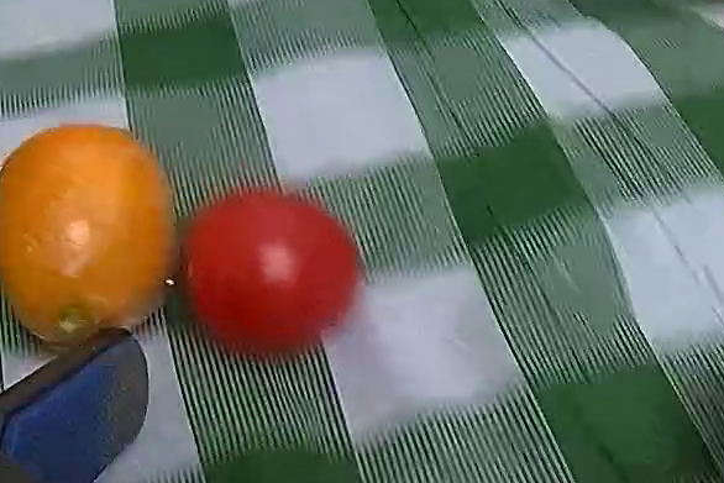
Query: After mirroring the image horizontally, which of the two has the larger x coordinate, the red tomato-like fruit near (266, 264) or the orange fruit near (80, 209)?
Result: The orange fruit.
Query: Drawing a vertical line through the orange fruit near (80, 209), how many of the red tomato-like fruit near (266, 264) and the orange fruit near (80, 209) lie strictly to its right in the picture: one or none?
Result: One.
